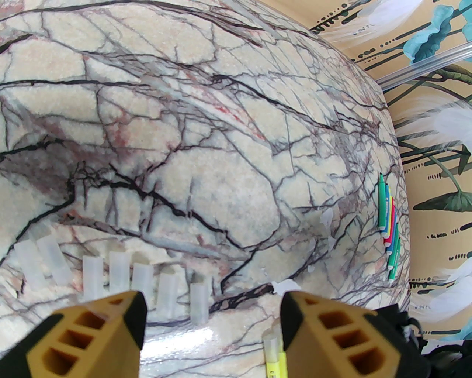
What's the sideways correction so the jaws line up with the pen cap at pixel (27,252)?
12.9 cm to the left
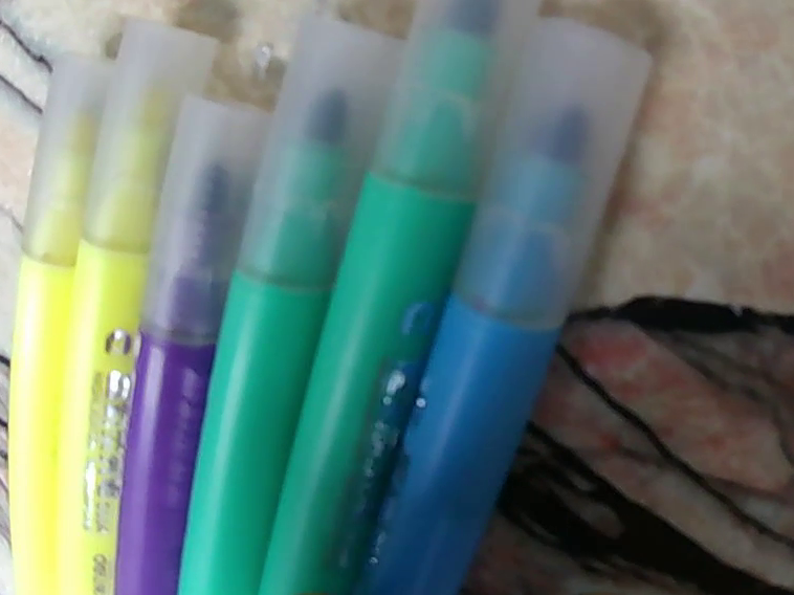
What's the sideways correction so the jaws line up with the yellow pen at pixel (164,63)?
4.9 cm to the left
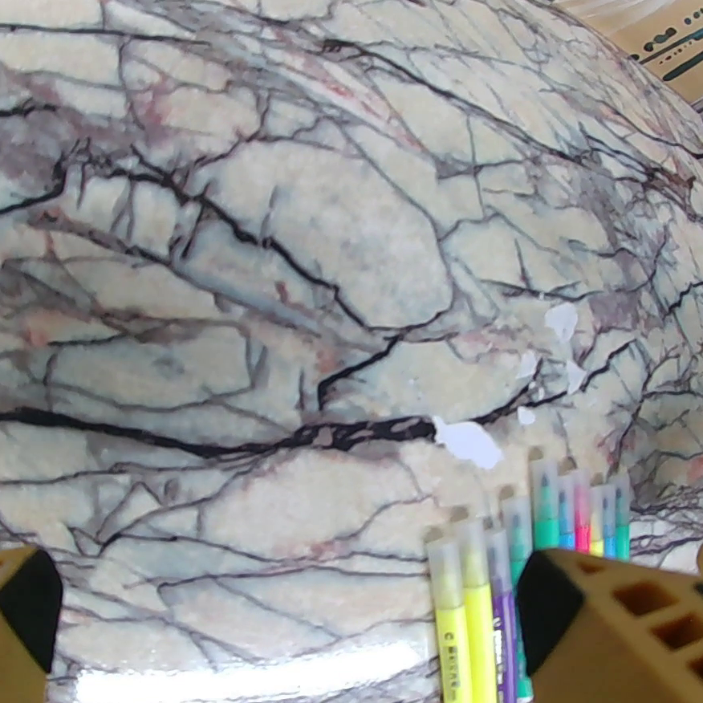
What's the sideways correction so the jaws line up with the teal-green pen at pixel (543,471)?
15.7 cm to the right
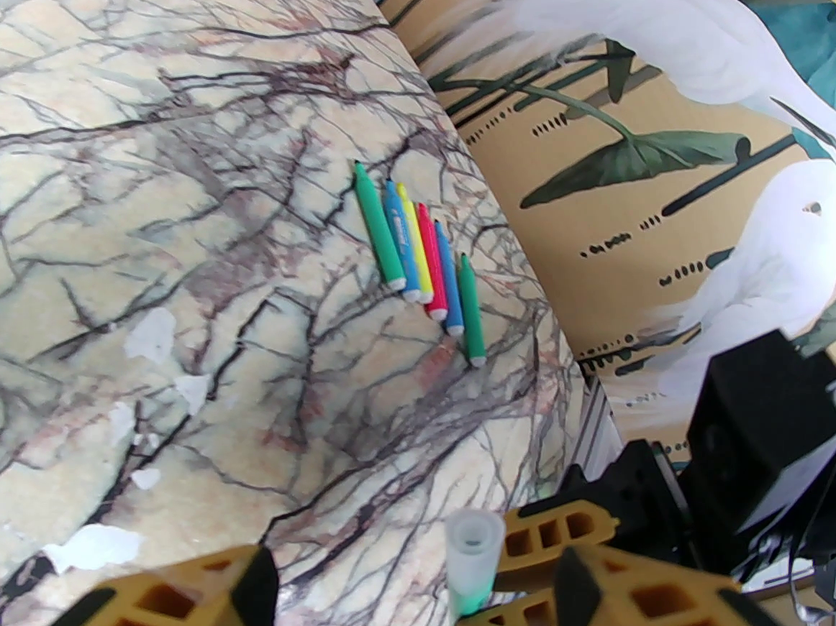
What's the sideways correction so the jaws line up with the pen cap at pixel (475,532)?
2.0 cm to the right
